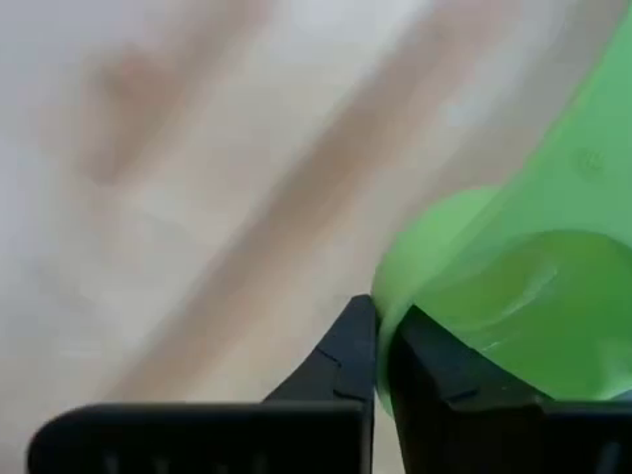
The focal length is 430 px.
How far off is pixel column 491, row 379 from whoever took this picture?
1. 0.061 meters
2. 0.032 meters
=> 1. 0.061 meters
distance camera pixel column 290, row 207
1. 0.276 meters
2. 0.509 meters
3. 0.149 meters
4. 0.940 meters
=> 3. 0.149 meters
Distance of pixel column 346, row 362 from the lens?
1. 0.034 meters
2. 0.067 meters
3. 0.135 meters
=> 2. 0.067 meters
